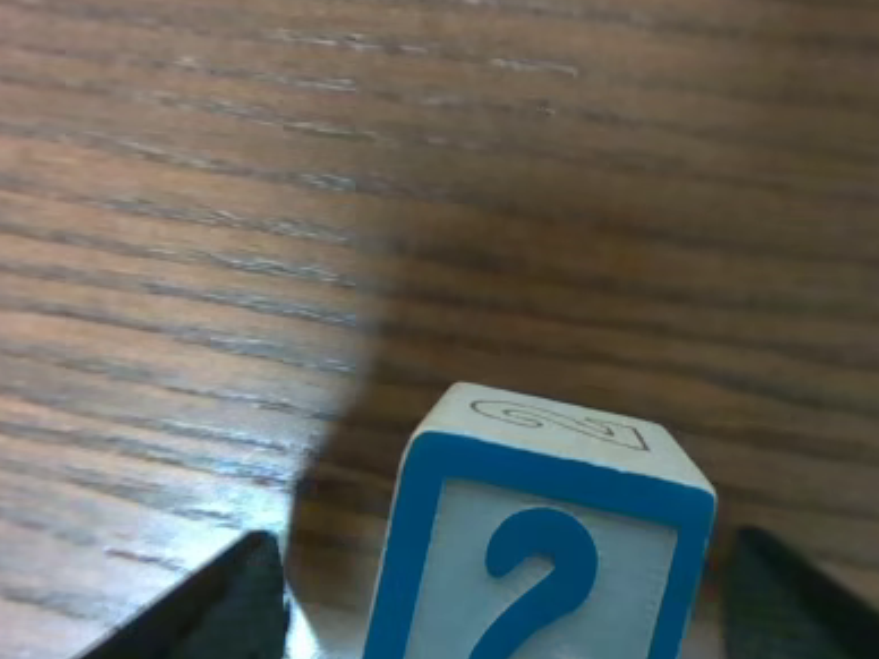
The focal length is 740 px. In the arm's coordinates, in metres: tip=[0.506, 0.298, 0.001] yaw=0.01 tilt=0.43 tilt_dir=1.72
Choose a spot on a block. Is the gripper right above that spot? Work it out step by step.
Block: at (553, 506)
Spot straight below the gripper: (492, 587)
Gap right in the image ≈ 0.007 m
Gap up in the image ≈ 0.018 m
Image right, in the arm's axes = (cos(yaw), sin(yaw)) = (cos(0.01), sin(0.01)) = (1.000, 0.010)
Image up, in the arm's axes = (-sin(yaw), cos(yaw)) = (-0.010, 1.000)
Move = gap right × image right + gap up × image up = 0.007 × (1.000, 0.010) + 0.018 × (-0.010, 1.000) = (0.007, 0.018) m
New position = tip + move = (0.506, 0.298) + (0.007, 0.018) = (0.513, 0.316) m
Distance to move = √(0.007² + 0.018²) = 0.019 m
Lined up (within 0.02 m)? 0.019 < 0.02, so yes
